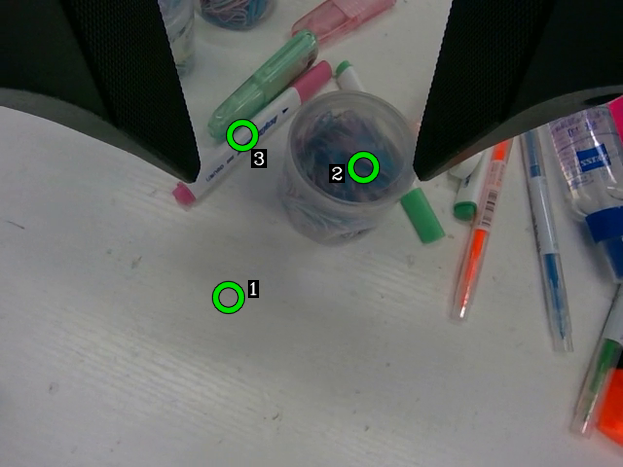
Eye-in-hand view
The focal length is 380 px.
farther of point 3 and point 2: point 3
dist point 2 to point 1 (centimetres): 9.0
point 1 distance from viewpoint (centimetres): 18.9
